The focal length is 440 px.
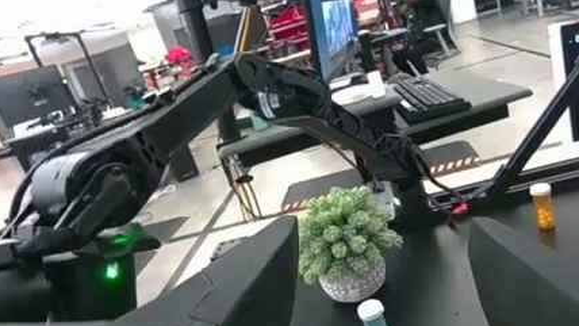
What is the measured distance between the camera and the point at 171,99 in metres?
0.42

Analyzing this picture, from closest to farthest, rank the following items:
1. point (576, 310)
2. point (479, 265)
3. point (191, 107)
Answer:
1. point (576, 310)
2. point (479, 265)
3. point (191, 107)

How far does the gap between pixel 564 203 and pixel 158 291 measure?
235.9 cm

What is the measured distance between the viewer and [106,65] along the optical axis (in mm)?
4878

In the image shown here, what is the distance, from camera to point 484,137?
315.4 cm

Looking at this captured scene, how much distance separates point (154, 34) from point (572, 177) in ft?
16.08

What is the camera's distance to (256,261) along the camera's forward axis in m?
0.08

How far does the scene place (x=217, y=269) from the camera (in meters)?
0.08

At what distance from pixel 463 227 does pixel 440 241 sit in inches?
1.98

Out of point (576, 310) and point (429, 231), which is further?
point (429, 231)

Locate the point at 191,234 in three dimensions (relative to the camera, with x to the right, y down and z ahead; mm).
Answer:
(-684, 509, 3233)

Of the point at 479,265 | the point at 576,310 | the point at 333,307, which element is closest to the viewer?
the point at 576,310

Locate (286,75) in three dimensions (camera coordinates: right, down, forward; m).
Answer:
(-0.002, -0.094, 0.474)

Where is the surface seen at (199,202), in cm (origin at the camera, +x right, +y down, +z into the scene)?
(-74.4, 33.1, 383.2)

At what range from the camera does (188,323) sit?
0.06 meters

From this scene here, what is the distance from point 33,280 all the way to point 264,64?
10.71 inches

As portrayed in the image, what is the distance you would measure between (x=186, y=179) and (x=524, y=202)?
159.56 inches

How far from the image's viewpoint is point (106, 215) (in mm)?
345

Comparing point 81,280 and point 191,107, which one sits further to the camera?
point 191,107

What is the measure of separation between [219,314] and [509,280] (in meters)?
0.06

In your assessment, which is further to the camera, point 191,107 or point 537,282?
point 191,107

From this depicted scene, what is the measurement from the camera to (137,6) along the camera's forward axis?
4.81 meters

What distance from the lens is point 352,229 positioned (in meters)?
0.58
